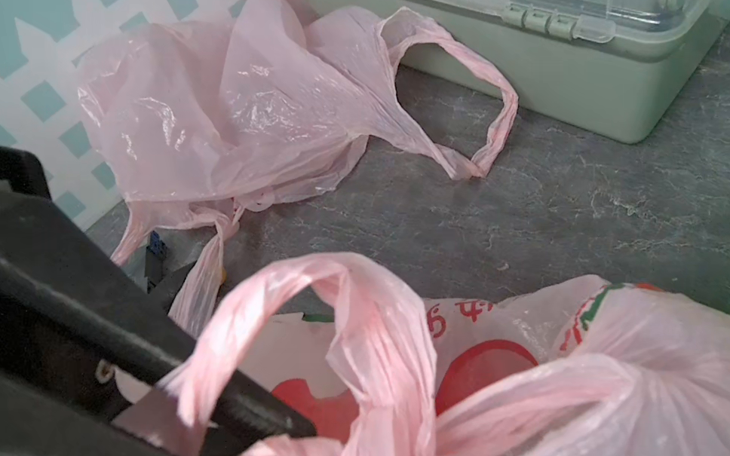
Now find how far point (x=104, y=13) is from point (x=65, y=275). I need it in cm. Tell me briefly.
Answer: approx 55.7 centimeters
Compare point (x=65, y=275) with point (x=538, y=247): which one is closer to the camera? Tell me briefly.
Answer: Closer: point (x=65, y=275)
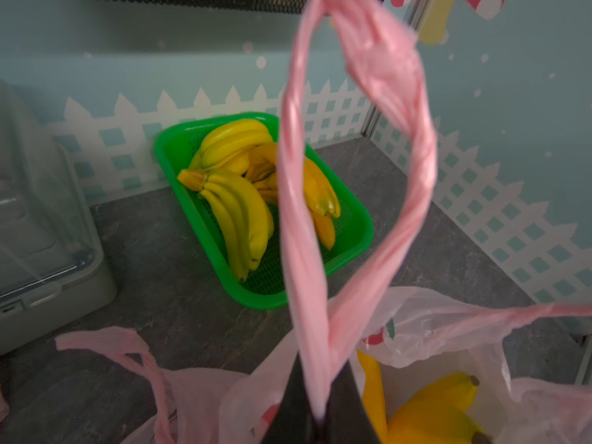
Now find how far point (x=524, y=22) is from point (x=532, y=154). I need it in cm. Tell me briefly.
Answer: approx 24.0 centimeters
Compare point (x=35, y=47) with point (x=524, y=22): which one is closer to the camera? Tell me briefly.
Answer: Closer: point (x=35, y=47)
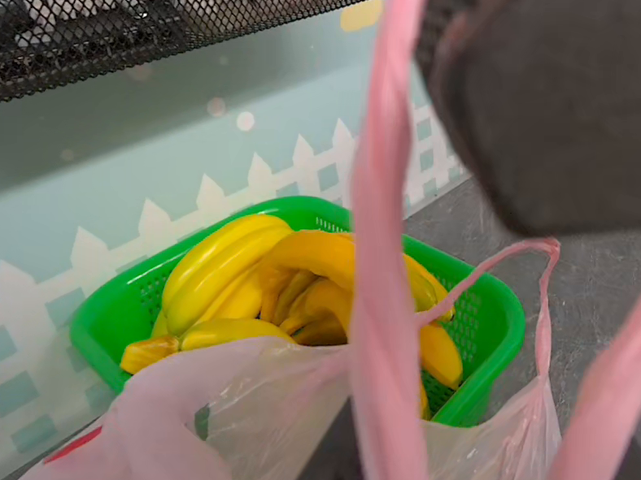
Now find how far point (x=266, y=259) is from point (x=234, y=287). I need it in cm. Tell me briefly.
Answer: approx 4.8 centimeters
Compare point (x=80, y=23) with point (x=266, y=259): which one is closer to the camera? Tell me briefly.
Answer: Closer: point (x=80, y=23)
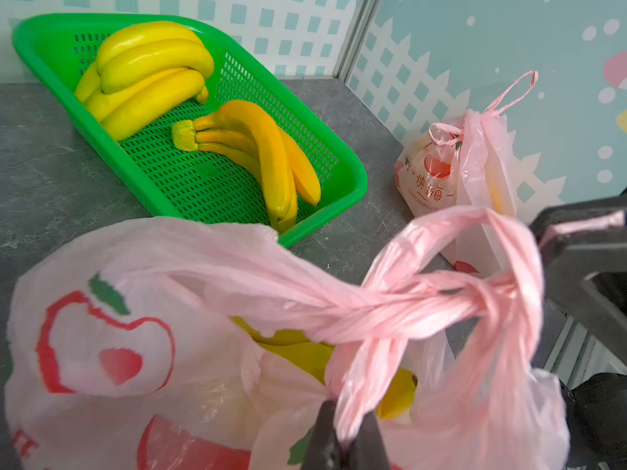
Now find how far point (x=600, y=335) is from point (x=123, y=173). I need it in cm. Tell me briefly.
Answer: approx 36.2 centimeters
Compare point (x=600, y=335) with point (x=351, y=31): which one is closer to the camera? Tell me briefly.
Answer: Closer: point (x=600, y=335)
